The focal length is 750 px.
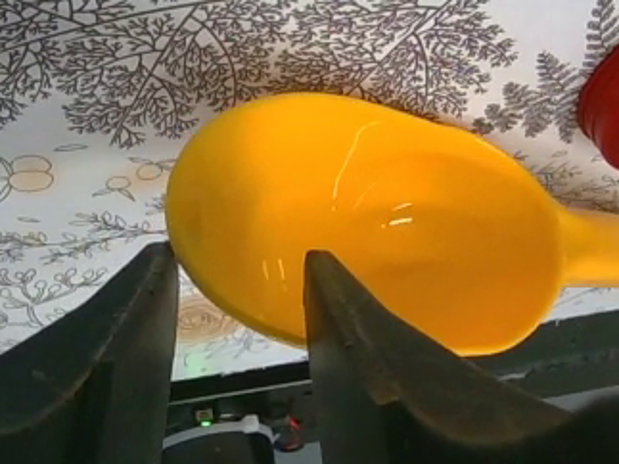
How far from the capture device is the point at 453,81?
196 mm

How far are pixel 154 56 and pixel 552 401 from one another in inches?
15.70

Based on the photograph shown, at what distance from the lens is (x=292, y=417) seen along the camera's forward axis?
37.5 cm

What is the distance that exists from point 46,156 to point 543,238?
0.414 feet

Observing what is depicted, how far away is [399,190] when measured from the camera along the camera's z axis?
0.186m

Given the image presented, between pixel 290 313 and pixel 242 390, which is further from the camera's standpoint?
pixel 242 390

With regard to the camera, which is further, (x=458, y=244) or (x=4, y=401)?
(x=458, y=244)

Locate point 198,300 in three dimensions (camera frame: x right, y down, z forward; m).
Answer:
(-0.040, 0.024, 0.266)

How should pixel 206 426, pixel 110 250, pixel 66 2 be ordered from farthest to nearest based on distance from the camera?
1. pixel 206 426
2. pixel 110 250
3. pixel 66 2

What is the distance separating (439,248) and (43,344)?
0.118 m

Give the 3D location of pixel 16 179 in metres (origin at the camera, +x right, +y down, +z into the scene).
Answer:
(-0.075, -0.013, 0.186)

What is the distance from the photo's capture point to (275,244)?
0.160 meters

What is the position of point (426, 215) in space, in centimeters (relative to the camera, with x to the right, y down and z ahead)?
(2.9, -0.4, 19.0)

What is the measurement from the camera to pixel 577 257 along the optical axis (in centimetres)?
22.7

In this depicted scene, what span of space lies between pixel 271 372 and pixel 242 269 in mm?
204

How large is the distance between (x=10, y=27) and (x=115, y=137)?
4.2 cm

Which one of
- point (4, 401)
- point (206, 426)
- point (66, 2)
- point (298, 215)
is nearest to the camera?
point (4, 401)

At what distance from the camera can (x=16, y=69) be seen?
155 mm

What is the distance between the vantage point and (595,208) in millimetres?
275

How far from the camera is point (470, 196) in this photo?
0.638ft

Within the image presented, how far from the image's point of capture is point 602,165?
0.252 metres

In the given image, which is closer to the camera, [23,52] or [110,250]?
[23,52]

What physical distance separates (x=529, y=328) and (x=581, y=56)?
7.3cm
